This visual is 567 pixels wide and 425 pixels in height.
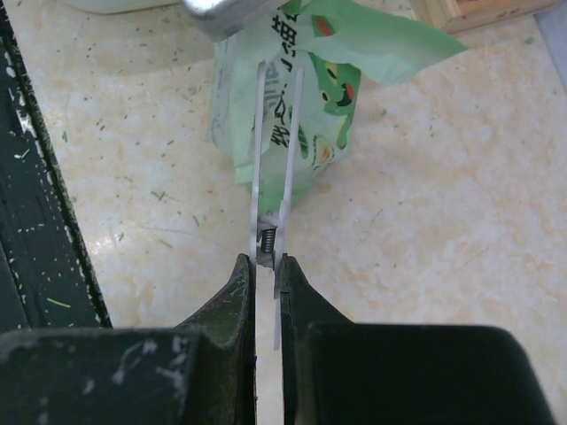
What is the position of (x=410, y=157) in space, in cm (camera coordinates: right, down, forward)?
(16.9, -7.7, 46.0)

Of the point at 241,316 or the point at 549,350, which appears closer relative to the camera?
the point at 241,316

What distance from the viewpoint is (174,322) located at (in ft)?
1.24

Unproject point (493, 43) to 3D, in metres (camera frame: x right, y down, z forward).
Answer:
(0.312, -0.255, 0.510)

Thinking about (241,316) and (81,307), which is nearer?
(241,316)

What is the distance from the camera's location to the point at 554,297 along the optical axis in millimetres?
478

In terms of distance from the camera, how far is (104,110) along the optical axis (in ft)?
1.28

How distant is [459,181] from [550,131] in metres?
0.18

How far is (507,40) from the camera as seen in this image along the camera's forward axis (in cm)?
51.6

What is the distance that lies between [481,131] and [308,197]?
0.28 m

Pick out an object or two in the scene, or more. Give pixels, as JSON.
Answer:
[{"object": "small spring", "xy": [267, 241]}]

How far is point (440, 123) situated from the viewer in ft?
1.56

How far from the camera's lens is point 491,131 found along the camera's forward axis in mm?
490

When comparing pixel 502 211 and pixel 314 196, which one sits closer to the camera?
pixel 314 196

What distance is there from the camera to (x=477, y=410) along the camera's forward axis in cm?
3.0

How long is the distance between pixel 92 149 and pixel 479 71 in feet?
1.73

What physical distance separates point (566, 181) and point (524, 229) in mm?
108

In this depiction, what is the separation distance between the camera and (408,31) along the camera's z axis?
0.30m
